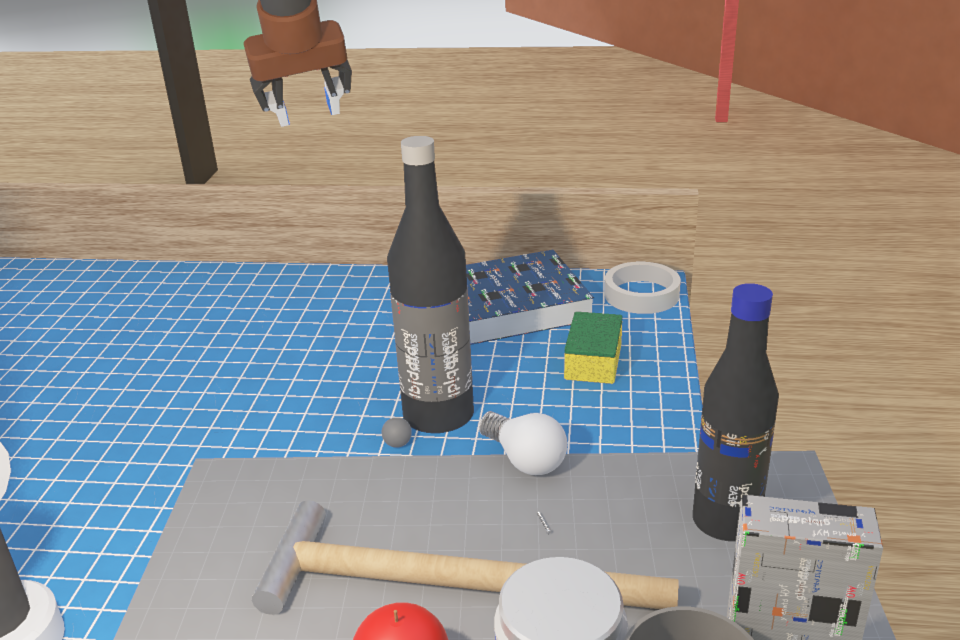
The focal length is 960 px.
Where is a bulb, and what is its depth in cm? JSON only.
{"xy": [528, 440], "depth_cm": 89.1}
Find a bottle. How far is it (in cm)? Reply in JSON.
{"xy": [429, 302], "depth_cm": 91.0}
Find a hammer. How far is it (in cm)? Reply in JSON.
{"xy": [409, 568], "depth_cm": 79.5}
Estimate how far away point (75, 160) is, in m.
3.878
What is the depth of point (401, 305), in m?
0.923
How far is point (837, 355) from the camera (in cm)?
242.1
